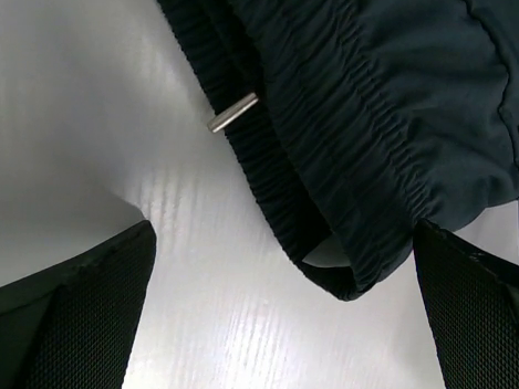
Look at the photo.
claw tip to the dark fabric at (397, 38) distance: 3 inches
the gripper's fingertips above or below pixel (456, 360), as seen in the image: above
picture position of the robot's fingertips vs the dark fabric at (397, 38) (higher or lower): lower
